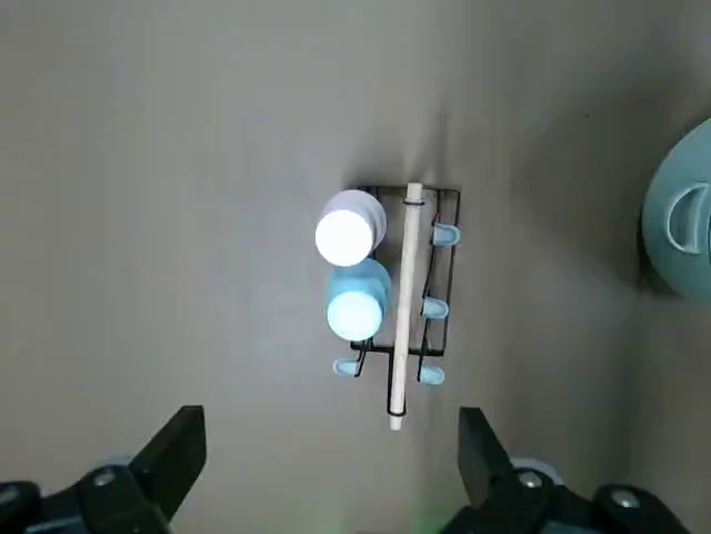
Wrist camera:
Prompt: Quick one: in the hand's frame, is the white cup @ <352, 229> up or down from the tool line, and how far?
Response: up 2.3 in

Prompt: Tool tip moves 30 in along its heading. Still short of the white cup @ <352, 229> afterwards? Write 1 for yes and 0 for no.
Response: 0

